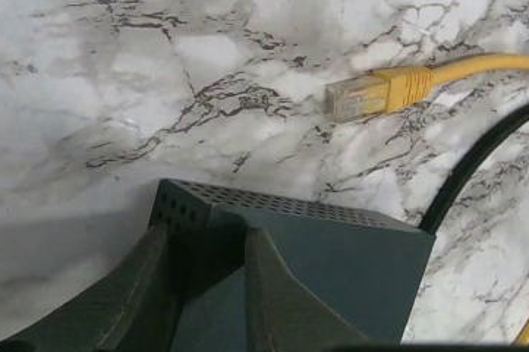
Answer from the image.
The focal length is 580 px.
The z-distance from the camera to the yellow plug at [384, 88] is 19 centimetres.
